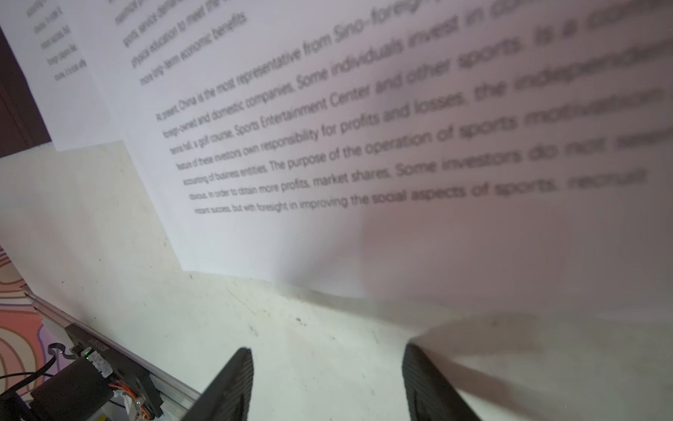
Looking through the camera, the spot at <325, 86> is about 71mm away.
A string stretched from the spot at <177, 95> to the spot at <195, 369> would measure 204mm.
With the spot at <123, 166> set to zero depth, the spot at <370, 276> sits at -42mm.
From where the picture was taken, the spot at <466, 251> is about 72mm away.
